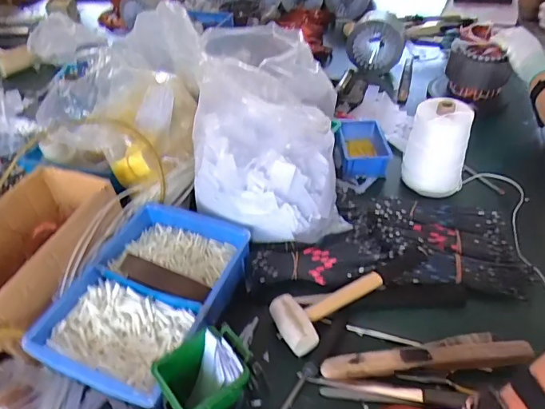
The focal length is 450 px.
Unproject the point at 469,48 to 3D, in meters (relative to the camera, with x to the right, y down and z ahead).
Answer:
(0.490, -0.389, 1.120)

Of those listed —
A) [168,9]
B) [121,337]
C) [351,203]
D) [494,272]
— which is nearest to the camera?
[121,337]

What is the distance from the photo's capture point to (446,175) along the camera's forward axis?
0.863 metres

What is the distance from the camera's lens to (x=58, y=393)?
61.3 cm

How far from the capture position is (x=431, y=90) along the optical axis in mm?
1271

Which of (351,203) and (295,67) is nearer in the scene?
(295,67)

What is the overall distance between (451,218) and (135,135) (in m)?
0.577

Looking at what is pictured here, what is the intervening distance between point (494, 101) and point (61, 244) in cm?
100.8

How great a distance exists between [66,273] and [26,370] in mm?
140

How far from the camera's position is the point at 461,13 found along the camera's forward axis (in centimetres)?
170.2

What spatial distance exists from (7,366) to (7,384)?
0.026 metres

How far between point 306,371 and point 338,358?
5.0 centimetres

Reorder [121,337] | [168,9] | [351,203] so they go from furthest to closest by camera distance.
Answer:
[168,9] > [351,203] > [121,337]

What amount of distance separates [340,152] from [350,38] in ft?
1.933

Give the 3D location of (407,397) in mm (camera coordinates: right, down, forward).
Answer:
(178, 255, 596)

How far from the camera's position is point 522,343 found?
1.989 ft

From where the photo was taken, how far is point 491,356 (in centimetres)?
59.9

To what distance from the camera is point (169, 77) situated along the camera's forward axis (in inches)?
34.27

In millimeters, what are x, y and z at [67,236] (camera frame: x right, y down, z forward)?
(-307, 47, 675)

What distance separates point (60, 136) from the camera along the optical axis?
33.90 inches

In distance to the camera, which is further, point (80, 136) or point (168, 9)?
point (168, 9)

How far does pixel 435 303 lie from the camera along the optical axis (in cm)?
69.2

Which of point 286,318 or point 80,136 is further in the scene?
point 80,136
